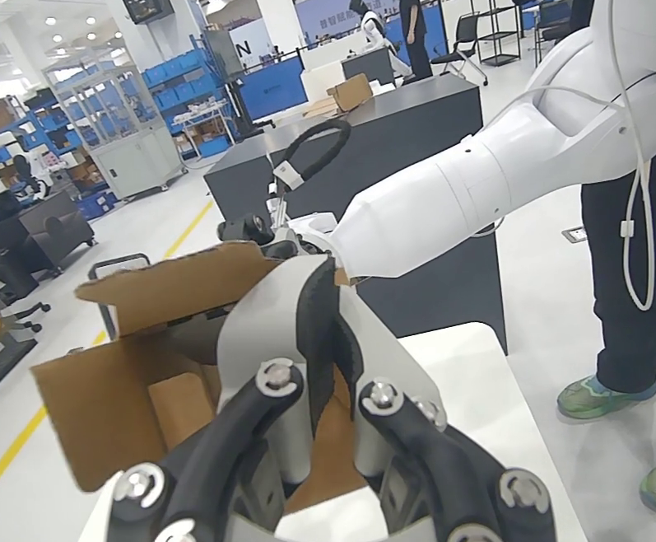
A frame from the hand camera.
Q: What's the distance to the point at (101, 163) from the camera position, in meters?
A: About 5.453 m.
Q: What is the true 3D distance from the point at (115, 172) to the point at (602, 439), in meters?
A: Looks like 6.151 m.
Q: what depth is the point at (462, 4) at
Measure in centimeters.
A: About 502.5 cm from the camera.
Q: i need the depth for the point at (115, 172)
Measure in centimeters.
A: The camera is 554.1 cm from the point at (115, 172).
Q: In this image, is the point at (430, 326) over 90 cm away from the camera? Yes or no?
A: Yes
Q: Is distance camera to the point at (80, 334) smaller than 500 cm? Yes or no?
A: Yes
